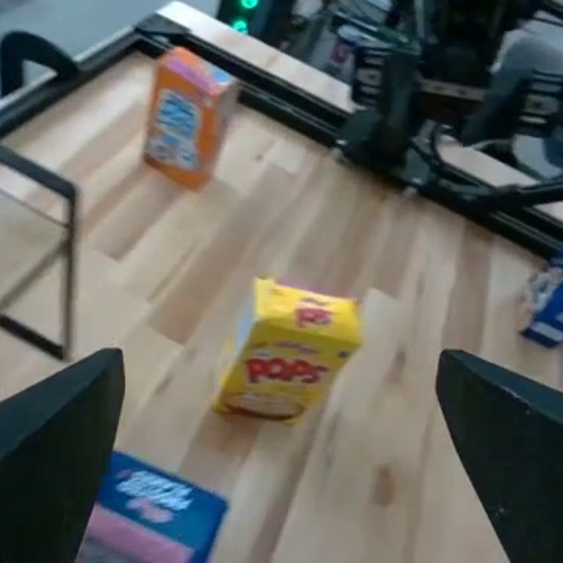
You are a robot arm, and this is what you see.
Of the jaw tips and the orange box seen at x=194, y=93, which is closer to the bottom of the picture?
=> The jaw tips
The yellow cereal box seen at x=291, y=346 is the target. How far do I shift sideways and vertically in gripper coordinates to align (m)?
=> Right 0.022 m; down 0.096 m
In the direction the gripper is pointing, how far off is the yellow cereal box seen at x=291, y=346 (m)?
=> 0.204 m
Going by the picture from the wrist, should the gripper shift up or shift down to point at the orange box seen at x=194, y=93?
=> Up
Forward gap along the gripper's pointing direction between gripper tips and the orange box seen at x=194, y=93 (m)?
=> 0.408 m
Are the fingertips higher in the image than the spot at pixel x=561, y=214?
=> No
